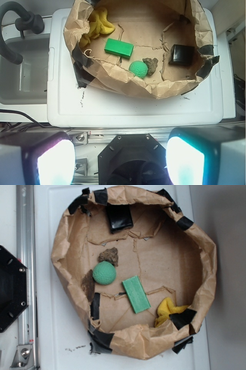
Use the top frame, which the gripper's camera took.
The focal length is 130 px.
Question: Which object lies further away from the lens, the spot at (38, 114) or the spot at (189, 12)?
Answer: the spot at (38, 114)

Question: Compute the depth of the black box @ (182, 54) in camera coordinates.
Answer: 10.6 in

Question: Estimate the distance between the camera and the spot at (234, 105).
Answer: 11.2 in

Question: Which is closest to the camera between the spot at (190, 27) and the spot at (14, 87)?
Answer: the spot at (190, 27)

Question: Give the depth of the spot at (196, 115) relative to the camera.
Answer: 11.2 in

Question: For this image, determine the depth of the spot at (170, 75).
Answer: 11.5 in

